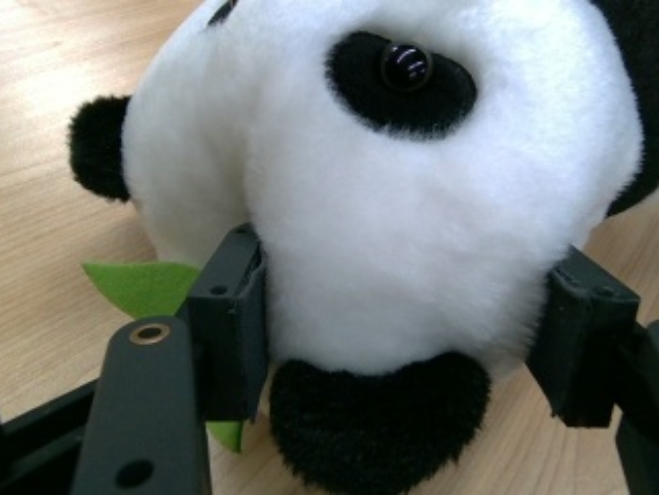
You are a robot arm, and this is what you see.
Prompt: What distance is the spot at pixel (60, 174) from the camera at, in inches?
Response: 6.8 in.

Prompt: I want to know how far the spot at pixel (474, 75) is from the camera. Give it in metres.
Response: 0.072 m.

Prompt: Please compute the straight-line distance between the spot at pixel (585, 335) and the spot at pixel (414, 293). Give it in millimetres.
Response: 27 mm.

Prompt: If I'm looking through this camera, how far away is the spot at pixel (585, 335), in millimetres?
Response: 67 mm.

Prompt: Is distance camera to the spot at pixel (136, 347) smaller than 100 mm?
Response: Yes.

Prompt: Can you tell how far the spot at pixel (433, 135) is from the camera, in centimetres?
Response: 7.2 cm.

